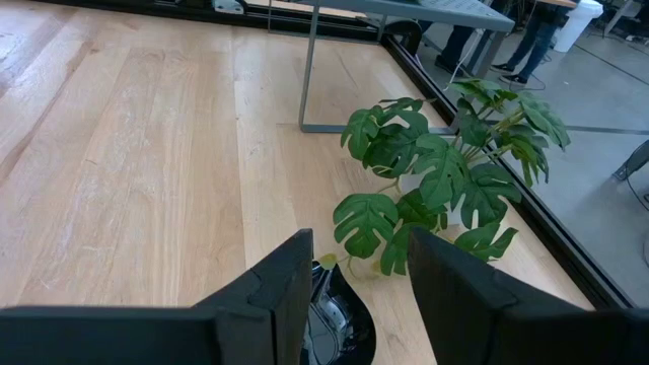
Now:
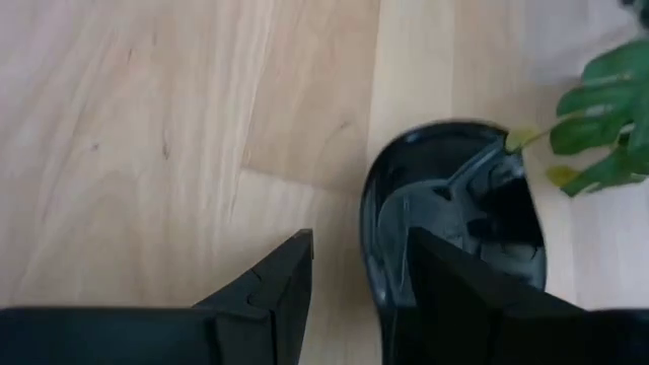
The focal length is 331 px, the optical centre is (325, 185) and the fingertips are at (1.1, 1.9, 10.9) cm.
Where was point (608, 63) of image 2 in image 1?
[341, 211]
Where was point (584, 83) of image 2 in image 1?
[337, 224]
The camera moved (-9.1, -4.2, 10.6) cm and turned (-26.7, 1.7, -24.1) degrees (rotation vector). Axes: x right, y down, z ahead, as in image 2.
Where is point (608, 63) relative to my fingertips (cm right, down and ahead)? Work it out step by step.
In image 1: (341, 211)
Lens distortion: small
With the camera's turn undone = (341, 211) rotated by (26.7, -1.7, 24.1) degrees = (353, 58)
Shift in x = 353 - 608 = -255 px
Pixels from centre = 353 - 325 = 28 px
Depth = (focal length * move right - pixels from centre * move ahead) / shift = (331 * (-9.1) - 28 * 10.6) / (-255) = (-3012.1 - 296.8) / (-255) = -3308.9 / (-255) = 13.0 cm
Right of the camera: about 11.3 cm
Down from the camera: about -4.9 cm
Offset = (right, down, depth) - fingertips = (11.3, -4.9, 13.0) - (1.1, 1.9, 10.9) = (10.2, -6.8, 2.1) cm
Between the fingers? no
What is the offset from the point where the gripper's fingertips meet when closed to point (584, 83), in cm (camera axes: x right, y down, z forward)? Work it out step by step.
In image 1: (337, 224)
Lens distortion: small
With the camera's turn undone = (337, 224) rotated by (26.7, -1.7, 24.1) degrees = (343, 69)
Shift in x = 343 - 584 = -241 px
Pixels from centre = 343 - 325 = 18 px
Depth = (focal length * move right - pixels from centre * move ahead) / shift = (331 * (-9.1) - 18 * 10.6) / (-241) = (-3012.1 - 190.8) / (-241) = -3202.9 / (-241) = 13.3 cm
Right of the camera = (x - centre x) * depth / focal length = (584 - 325) * 13.3 / 331 = 10.4 cm
Down from the camera = (y - centre y) * depth / focal length = (83 - 185) * 13.3 / 331 = -4.1 cm
Offset = (right, down, depth) - fingertips = (10.4, -4.1, 13.3) - (1.1, 1.9, 10.9) = (9.3, -6.0, 2.4) cm
Between the fingers? no
